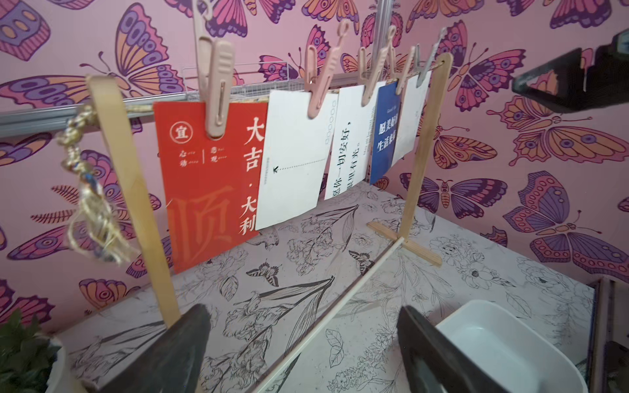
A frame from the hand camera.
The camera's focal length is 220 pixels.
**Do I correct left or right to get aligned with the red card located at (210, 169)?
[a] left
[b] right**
[a] left

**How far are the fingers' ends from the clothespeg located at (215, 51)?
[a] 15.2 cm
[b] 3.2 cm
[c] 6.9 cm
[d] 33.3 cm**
[a] 15.2 cm

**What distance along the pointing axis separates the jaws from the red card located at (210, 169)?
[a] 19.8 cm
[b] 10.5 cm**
[b] 10.5 cm

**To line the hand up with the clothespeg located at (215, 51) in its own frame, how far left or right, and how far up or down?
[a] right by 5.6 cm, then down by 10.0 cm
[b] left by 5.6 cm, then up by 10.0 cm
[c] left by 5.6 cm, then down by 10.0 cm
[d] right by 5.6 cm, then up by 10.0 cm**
[b] left by 5.6 cm, then up by 10.0 cm

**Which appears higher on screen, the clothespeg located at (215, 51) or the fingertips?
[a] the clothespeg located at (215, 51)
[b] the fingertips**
[a] the clothespeg located at (215, 51)

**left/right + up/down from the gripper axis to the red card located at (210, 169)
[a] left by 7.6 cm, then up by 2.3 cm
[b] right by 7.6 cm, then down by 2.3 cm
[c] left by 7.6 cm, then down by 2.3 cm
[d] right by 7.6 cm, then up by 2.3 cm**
[a] left by 7.6 cm, then up by 2.3 cm

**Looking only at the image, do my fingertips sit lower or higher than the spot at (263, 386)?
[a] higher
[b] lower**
[a] higher

